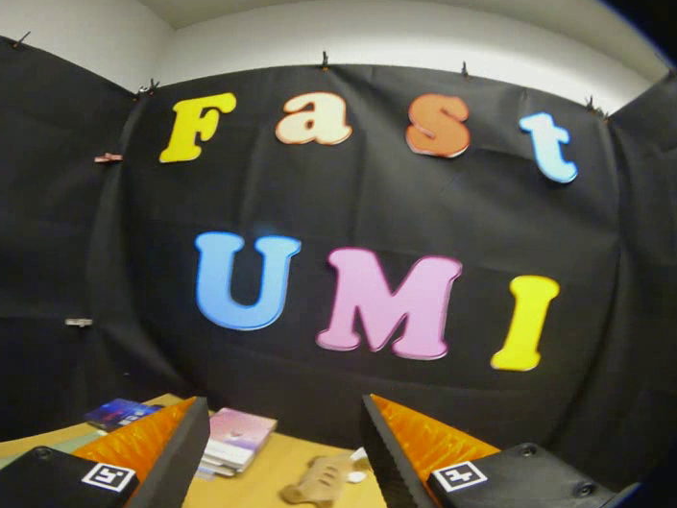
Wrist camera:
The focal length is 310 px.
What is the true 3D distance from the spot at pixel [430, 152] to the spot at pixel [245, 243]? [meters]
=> 0.631m
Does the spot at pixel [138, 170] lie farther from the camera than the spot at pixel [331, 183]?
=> Yes
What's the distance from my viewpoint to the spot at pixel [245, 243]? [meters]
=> 0.908m
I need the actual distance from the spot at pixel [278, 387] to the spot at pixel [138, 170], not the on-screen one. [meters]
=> 1.070m
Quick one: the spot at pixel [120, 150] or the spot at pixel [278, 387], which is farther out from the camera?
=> The spot at pixel [120, 150]
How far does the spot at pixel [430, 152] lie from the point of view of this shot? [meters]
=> 0.853m
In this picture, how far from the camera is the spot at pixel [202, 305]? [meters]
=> 0.911m
